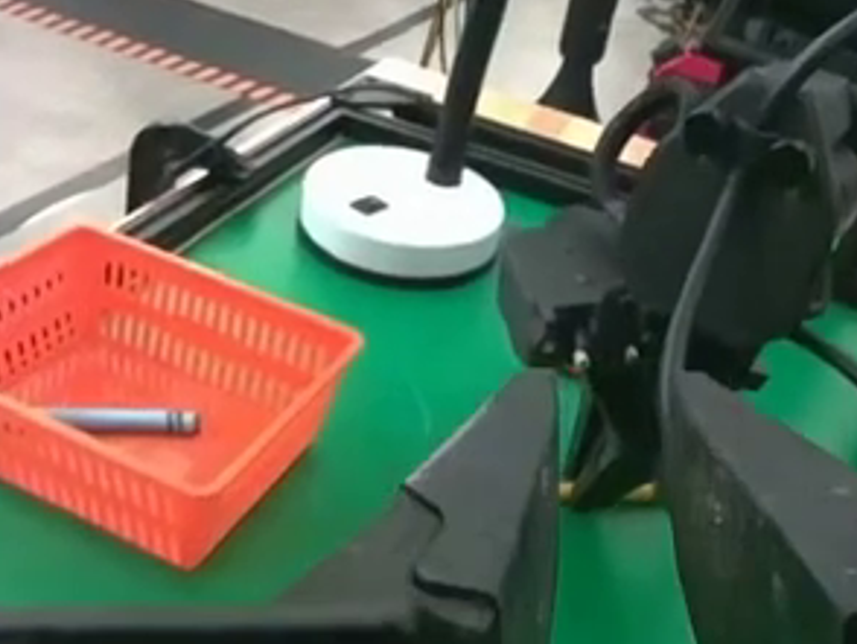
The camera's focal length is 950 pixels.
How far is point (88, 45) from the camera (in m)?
2.79
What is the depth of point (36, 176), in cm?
212.3
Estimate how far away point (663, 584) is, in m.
0.39
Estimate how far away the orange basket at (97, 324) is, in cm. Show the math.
Real size: about 11.6 cm
Edges: (41, 499), (160, 255)
Size in the image = sqrt((160 - 41)^2 + (499 - 255)^2) = 271 px
Distance from the camera = focal length * real size / size in the image = 950 * 11.6 / 271 = 40.7 cm
